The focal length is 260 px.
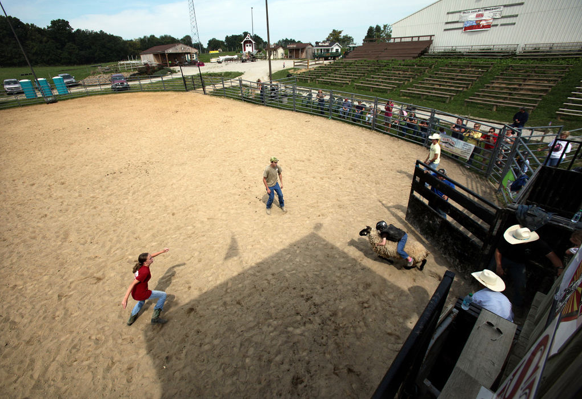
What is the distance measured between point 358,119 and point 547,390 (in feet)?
47.2

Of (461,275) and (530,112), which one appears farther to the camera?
(530,112)

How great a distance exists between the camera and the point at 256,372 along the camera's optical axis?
3718 millimetres

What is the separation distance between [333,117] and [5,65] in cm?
10199

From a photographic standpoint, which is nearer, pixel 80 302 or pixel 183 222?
pixel 80 302

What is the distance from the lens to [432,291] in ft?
15.5

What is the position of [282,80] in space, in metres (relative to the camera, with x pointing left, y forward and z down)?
(1.05, 31.35, -14.31)

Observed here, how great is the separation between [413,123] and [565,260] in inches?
331

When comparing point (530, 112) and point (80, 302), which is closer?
point (80, 302)

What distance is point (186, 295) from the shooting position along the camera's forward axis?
4.99 m

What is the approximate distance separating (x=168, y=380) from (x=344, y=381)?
96.8 inches

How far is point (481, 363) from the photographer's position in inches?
84.4

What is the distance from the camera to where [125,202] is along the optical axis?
319 inches

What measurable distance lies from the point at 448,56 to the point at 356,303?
35.1m

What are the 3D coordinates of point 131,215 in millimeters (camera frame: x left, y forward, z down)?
(4534, 7443, 451)

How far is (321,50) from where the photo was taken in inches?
2480

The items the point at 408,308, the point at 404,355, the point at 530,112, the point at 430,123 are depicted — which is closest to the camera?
the point at 404,355

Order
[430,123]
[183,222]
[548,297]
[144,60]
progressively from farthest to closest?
1. [144,60]
2. [430,123]
3. [183,222]
4. [548,297]

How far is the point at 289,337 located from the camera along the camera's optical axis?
413 cm

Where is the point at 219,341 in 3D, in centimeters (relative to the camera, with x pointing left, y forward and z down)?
(114, 414, 225)

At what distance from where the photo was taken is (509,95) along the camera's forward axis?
18654 millimetres

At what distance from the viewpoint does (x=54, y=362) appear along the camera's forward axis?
404 centimetres

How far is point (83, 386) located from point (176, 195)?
544 cm
